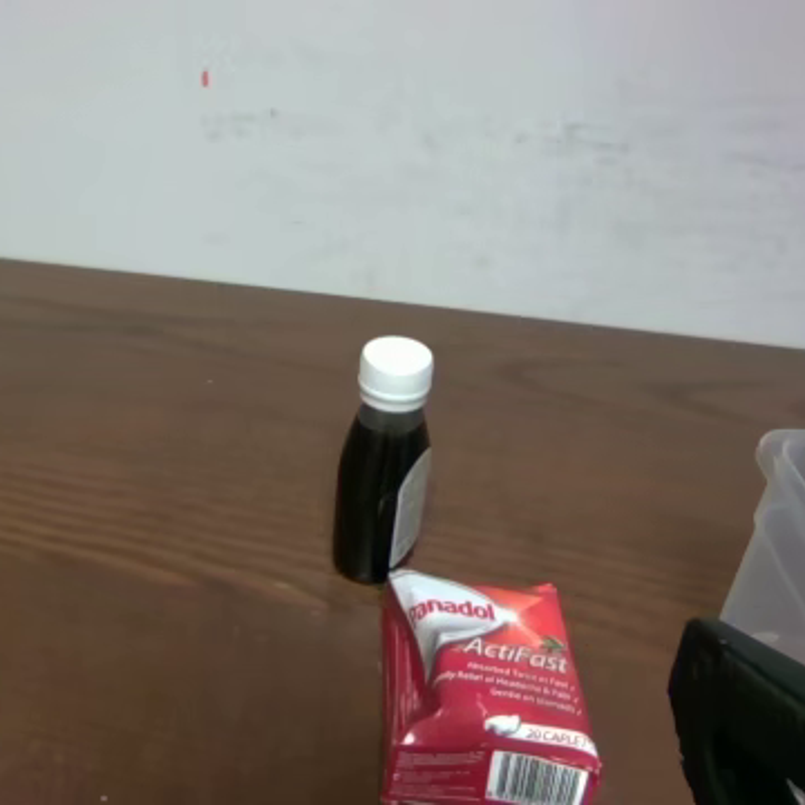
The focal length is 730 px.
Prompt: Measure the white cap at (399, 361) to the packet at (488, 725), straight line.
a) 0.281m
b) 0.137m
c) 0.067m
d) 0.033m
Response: b

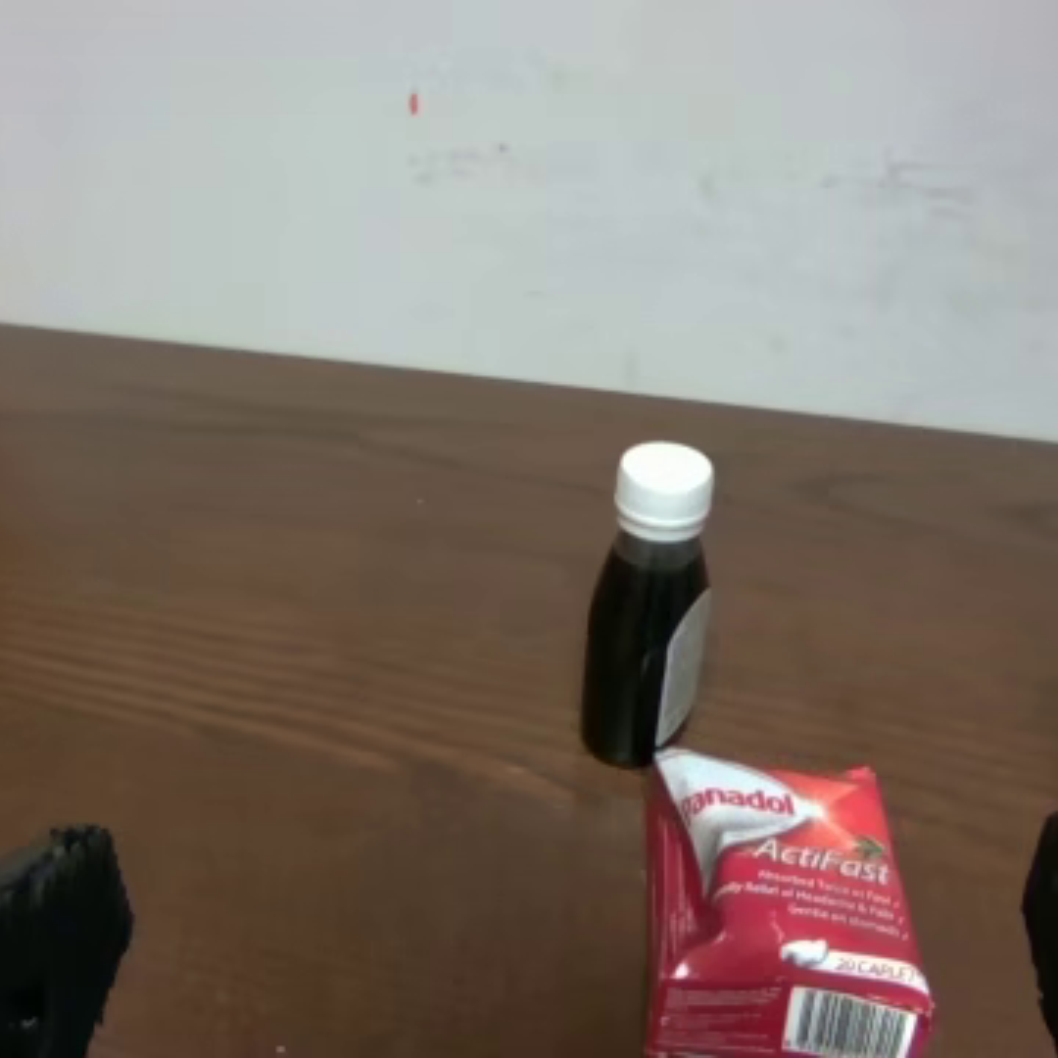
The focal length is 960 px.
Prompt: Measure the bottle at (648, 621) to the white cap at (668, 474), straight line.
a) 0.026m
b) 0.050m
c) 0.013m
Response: b

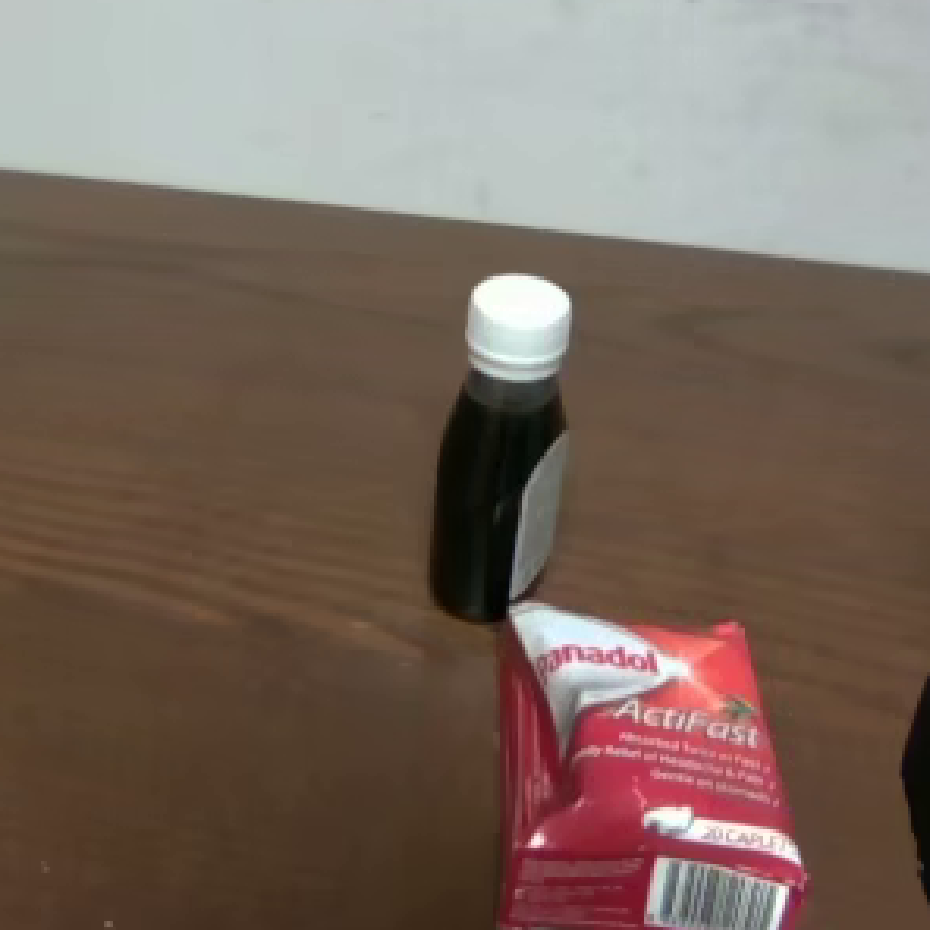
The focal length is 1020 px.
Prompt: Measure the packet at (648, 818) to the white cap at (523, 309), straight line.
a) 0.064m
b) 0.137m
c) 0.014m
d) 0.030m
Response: b

